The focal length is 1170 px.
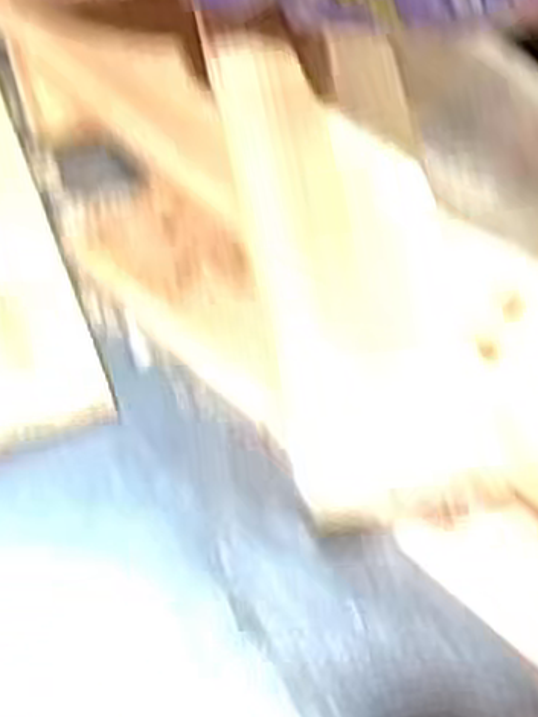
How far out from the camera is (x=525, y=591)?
45.8 centimetres

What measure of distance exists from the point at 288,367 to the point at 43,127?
16.8 cm

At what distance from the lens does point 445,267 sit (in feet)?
1.665

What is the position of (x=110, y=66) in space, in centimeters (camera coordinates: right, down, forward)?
(-7.4, -13.5, 53.9)

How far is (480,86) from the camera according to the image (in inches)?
20.70

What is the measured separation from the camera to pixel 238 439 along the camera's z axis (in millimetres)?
494

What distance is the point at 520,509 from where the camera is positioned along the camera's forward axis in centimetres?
46.0

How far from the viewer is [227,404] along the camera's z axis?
0.497 meters

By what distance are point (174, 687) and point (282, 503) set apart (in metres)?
0.088

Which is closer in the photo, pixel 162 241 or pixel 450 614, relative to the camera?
pixel 450 614

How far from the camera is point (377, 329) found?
500 millimetres

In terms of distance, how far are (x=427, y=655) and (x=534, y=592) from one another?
1.91 inches

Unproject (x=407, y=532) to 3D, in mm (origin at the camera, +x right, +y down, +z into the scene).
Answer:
(54, 68, 462)

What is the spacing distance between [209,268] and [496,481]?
154 mm

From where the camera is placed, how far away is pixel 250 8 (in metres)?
0.481

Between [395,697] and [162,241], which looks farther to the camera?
[162,241]

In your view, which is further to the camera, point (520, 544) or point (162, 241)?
point (162, 241)

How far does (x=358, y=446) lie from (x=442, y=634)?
0.081m

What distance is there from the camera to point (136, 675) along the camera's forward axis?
48.2cm

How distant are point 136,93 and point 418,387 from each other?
0.189 m

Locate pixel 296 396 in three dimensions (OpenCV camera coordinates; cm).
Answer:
(1.1, 1.6, 48.9)
